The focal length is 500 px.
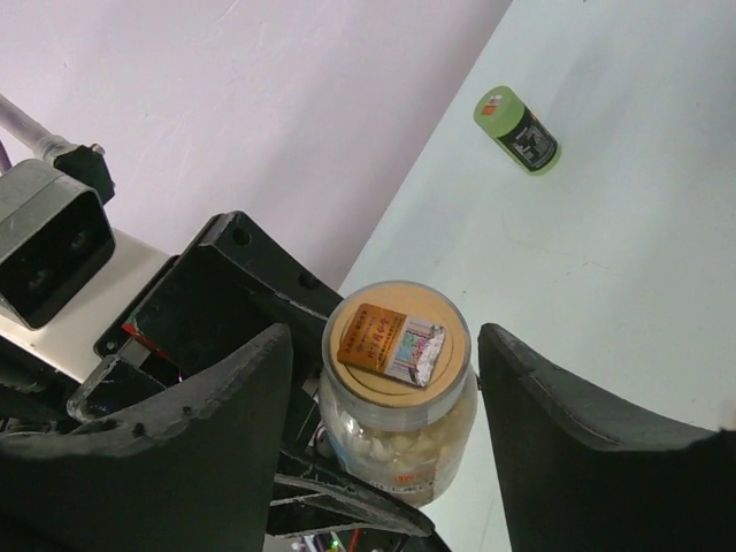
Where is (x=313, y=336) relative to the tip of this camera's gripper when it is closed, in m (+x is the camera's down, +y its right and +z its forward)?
(0.007, -0.028, 0.056)

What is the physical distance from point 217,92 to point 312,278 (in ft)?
1.787

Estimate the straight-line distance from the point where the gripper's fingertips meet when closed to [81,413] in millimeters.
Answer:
97

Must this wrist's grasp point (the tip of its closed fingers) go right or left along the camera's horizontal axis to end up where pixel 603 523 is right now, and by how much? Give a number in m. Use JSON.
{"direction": "right", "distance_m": 0.022}

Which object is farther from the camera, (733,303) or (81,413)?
(733,303)

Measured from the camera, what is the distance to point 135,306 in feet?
0.625

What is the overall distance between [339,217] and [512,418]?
2.425ft

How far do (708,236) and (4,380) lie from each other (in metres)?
0.493

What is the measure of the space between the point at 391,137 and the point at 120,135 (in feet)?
1.287

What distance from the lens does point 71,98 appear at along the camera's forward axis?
23.37 inches

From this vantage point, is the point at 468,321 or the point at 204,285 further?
the point at 468,321

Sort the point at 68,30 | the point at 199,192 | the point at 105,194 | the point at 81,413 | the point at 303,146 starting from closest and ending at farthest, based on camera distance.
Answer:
the point at 81,413, the point at 105,194, the point at 68,30, the point at 199,192, the point at 303,146

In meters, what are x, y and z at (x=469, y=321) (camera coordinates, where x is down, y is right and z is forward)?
(0.052, 0.117, 0.566)

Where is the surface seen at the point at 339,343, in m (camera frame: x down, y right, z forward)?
(0.018, -0.007, 0.131)

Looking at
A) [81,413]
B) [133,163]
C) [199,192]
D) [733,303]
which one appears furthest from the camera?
[199,192]

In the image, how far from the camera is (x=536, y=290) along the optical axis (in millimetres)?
515

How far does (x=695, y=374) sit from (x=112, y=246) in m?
0.407

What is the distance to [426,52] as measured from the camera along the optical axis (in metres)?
0.781

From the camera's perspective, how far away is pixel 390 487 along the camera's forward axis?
0.157 m

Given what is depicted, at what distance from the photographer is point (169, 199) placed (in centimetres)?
68.0

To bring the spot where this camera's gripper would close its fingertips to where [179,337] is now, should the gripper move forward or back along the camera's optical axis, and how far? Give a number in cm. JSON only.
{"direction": "forward", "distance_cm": 4.0}

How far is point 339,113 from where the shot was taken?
0.749m

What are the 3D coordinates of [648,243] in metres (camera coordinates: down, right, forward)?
(-0.030, 0.258, 0.444)

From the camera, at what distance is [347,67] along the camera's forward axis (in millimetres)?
731

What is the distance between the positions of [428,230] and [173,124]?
0.365m

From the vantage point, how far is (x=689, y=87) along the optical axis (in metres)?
0.479

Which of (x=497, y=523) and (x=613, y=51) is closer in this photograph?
(x=497, y=523)
